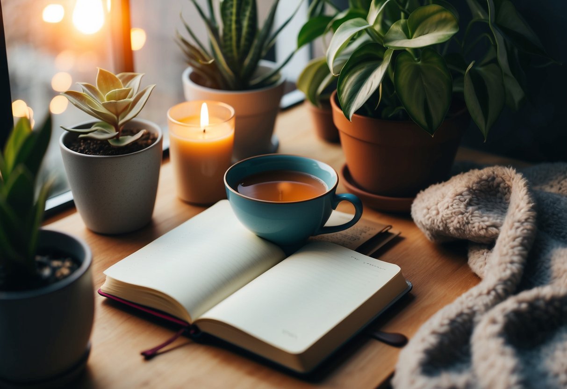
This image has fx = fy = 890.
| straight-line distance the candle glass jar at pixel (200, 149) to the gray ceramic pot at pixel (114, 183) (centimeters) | 10 |
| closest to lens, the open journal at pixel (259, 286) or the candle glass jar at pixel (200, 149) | open journal |
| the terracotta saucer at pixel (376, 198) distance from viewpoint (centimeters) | 90 |
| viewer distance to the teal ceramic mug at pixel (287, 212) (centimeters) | 78 |
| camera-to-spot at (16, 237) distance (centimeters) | 64 |
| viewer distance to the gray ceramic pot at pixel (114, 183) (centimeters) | 81 |
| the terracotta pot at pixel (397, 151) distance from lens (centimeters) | 86 |
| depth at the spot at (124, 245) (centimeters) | 84 |
